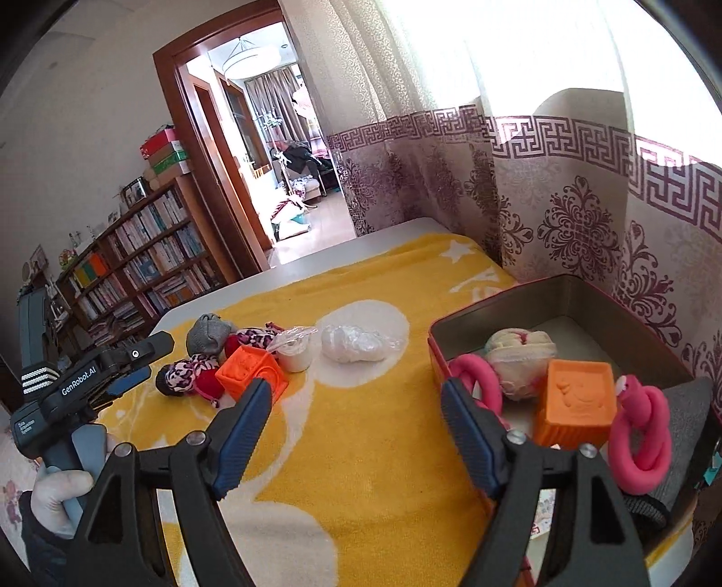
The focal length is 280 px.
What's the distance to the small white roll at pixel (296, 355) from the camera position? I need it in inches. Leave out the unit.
11.6
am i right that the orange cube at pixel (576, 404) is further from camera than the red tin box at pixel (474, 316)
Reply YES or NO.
NO
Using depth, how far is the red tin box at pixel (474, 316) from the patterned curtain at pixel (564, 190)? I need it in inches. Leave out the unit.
8.3
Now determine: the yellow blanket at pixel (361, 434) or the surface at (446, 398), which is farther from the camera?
yellow blanket at pixel (361, 434)
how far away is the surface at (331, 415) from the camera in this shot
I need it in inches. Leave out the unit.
10.1
